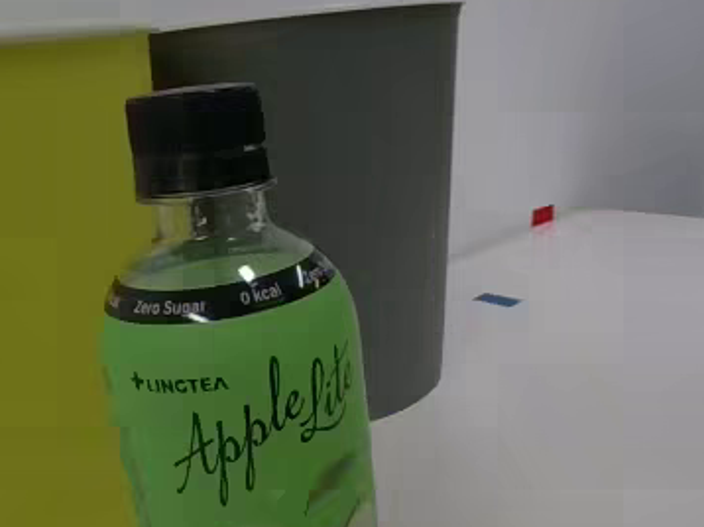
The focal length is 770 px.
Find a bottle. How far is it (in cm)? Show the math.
Pixel: (252, 482)
Endpoints: (130, 483), (370, 453)
Span in pixels = sqrt((370 - 130)^2 + (483 - 453)^2) = 242 px
True span: about 5.9 cm
Depth = focal length * true span / span in pixels = 770 * 5.9 / 242 = 18.8 cm
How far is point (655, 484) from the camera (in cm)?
37.4
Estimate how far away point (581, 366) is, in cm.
50.6
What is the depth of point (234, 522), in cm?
17.6
